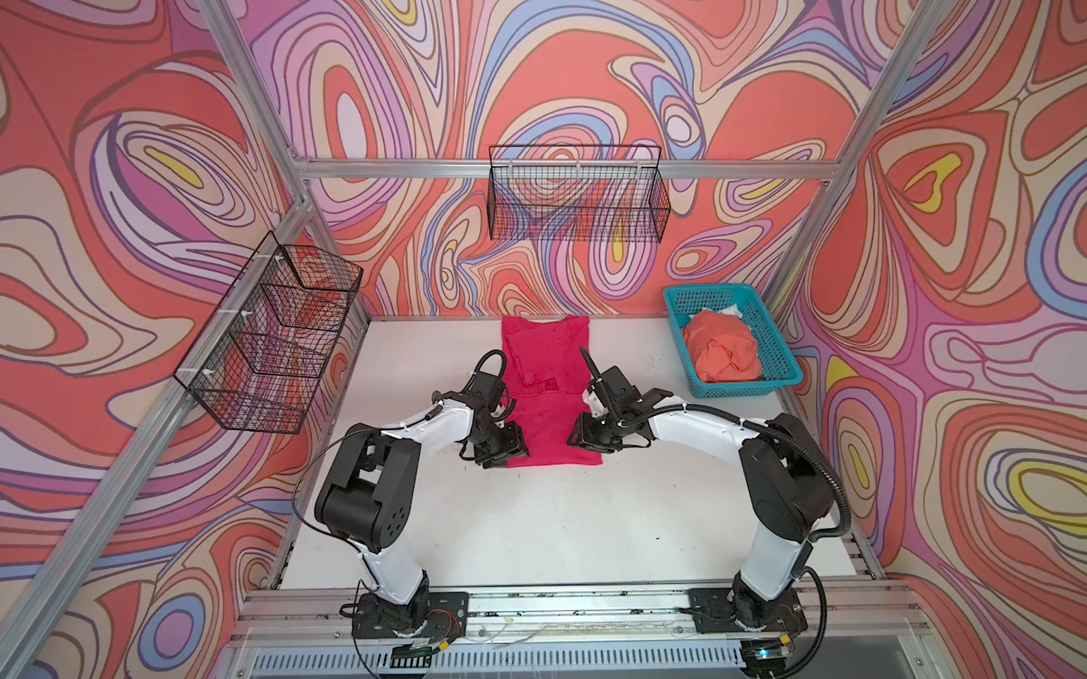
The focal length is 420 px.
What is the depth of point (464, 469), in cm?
92.7
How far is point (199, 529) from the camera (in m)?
0.671
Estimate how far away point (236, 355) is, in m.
0.714
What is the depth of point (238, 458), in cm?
76.8
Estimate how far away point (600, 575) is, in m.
0.799
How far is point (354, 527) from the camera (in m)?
0.473
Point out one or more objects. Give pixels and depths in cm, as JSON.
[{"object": "teal plastic basket", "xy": [680, 304], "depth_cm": 120.6}, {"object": "coral orange t shirt", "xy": [723, 349], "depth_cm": 107.1}, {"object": "aluminium base rail", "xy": [637, 632], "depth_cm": 73.2}]
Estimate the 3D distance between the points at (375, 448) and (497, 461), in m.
0.353
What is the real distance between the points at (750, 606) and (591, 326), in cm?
77.3
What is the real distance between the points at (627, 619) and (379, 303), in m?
1.031
